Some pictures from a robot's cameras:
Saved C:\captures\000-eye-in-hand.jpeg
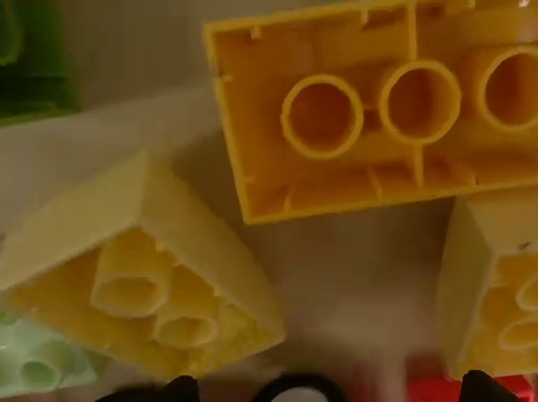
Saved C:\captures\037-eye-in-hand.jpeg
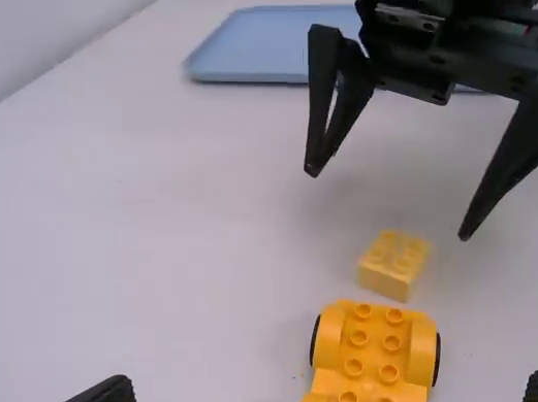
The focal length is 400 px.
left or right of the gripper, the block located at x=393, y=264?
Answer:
right
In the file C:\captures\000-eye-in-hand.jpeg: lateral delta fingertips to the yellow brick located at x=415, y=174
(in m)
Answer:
right: 0.017
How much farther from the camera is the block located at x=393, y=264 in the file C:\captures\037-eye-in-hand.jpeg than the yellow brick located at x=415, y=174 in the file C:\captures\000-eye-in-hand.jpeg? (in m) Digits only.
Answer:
0.157
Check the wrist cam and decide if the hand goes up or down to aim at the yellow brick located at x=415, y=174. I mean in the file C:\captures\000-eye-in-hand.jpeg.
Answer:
up
